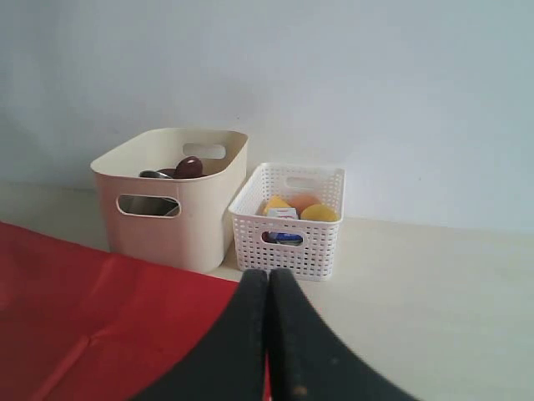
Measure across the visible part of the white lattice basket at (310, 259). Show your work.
True size ≈ 13.3 cm
Edges: (232, 216), (338, 225)
Size in the image = √((338 - 232)² + (225 - 216)²) = 106 px
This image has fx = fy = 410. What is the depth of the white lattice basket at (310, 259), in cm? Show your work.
Distance from the camera = focal length × true size / size in the image = 410 × 13.3 / 106 = 51.4 cm
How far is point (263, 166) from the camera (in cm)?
69.3
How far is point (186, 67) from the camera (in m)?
0.669
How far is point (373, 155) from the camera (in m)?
0.660
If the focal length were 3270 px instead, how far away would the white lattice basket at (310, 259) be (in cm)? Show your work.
Distance from the camera = focal length × true size / size in the image = 3270 × 13.3 / 106 = 410.3 cm
